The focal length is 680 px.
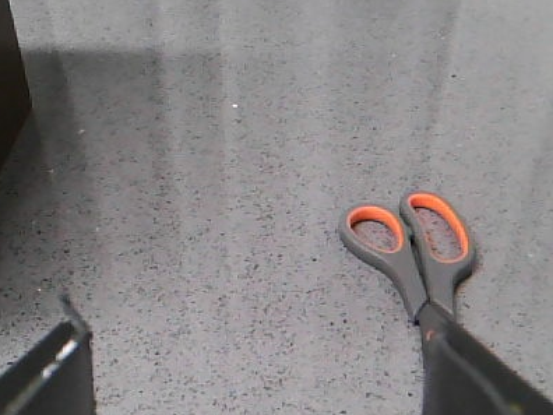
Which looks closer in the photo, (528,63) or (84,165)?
(84,165)

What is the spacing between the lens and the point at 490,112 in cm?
53.5

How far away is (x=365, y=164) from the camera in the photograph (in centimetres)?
48.0

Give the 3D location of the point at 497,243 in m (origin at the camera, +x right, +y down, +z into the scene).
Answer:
(0.135, 0.022, 0.420)

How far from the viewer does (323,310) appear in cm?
37.6

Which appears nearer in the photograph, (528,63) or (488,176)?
(488,176)

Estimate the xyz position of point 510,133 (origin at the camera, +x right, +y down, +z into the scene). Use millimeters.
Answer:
(175, -55, 513)

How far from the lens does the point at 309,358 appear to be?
0.35 metres

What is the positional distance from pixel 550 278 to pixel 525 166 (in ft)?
0.36

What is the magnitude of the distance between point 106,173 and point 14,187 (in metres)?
0.06

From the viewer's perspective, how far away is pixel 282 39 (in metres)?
0.63

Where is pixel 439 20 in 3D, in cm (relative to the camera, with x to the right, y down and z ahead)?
(15.7, -18.1, 65.9)

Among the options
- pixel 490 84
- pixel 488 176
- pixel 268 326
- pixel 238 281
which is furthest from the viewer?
pixel 490 84

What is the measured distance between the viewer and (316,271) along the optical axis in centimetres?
39.8

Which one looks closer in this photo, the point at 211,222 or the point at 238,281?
the point at 238,281

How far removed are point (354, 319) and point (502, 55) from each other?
13.51 inches

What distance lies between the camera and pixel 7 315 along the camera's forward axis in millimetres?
369

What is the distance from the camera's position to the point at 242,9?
2.216 ft

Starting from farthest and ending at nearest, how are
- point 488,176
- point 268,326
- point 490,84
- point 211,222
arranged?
point 490,84 → point 488,176 → point 211,222 → point 268,326

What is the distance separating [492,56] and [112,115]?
334mm

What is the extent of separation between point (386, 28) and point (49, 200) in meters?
0.36

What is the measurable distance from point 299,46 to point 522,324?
0.34 m

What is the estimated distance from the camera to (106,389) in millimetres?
336
